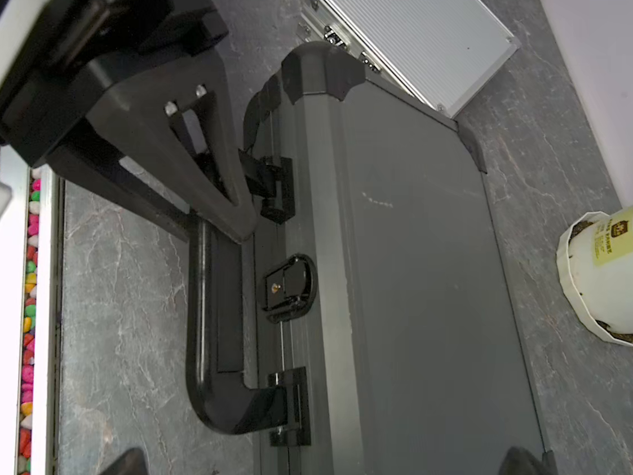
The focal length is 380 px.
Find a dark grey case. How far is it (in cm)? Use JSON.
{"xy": [395, 360], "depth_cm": 21.3}
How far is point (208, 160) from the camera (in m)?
0.182
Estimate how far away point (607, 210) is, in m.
0.548
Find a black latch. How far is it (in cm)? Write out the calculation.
Location: (291, 289)
Opposite edges: (282, 263), (296, 317)
Apparent span = sqrt((296 - 282)^2 + (317 - 263)^2) = 56 px
True span ≈ 3.0 cm
Depth = focal length * true span / apparent span = 380 * 3.0 / 56 = 20.4 cm
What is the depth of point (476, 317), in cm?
27.8
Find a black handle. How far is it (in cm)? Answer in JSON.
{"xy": [238, 409], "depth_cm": 17.2}
